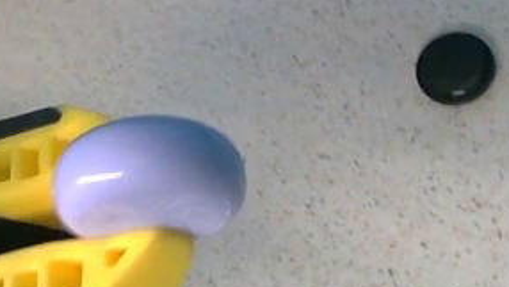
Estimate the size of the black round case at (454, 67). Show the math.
Actual span ≈ 4.9 cm
Opposite edges: (415, 67), (495, 67)
Apparent span = 495 − 415 = 80 px
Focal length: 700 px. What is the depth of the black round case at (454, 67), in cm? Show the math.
Depth = focal length × actual span ÷ apparent span = 700 × 4.9 ÷ 80 = 42.9 cm
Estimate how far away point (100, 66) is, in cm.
63.1
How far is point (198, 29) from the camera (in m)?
0.587
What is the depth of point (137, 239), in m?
0.174
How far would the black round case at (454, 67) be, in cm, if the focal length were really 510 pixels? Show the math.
Depth = focal length × actual span ÷ apparent span = 510 × 4.9 ÷ 80 = 31.2 cm
